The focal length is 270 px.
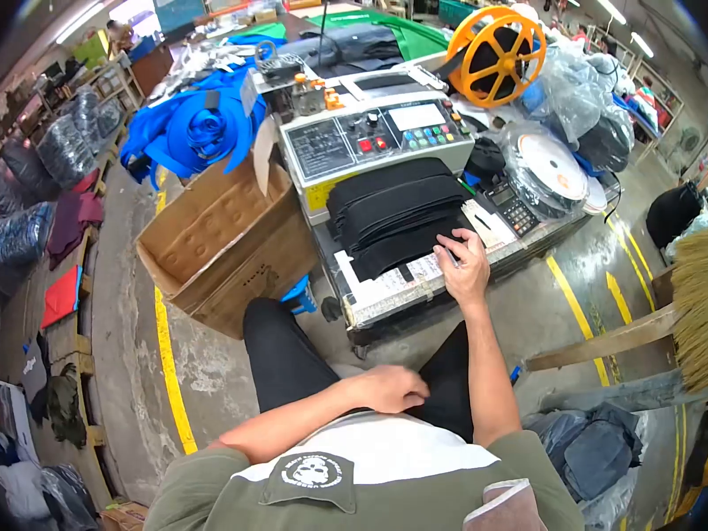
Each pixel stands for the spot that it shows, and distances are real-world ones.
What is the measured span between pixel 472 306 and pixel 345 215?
0.286 m

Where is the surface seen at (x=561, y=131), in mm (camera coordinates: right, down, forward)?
(649, -424, 590)

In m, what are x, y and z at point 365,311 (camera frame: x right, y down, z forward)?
(0.021, 0.084, 0.490)

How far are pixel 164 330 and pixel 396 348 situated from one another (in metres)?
1.193

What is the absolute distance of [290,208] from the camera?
25.90 inches

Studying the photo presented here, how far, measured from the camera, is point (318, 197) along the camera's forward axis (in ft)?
1.654

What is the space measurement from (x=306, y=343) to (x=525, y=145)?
808mm

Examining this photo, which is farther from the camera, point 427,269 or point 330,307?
point 330,307

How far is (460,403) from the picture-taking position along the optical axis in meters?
0.565

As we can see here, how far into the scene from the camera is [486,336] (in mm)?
434

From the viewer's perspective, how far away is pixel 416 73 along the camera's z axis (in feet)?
1.898

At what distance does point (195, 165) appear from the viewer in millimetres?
647

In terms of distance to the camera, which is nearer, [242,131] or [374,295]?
[374,295]

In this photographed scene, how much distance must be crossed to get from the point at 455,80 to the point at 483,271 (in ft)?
1.919

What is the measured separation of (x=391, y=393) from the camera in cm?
39.7

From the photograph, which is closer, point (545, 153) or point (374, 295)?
point (374, 295)

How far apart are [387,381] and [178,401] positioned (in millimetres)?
1195

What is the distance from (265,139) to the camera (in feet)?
1.864

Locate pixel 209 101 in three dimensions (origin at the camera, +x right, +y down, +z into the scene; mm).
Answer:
(-402, -461, 578)

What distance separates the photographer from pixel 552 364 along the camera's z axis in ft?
3.446

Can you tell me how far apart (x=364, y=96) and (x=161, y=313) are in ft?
4.607
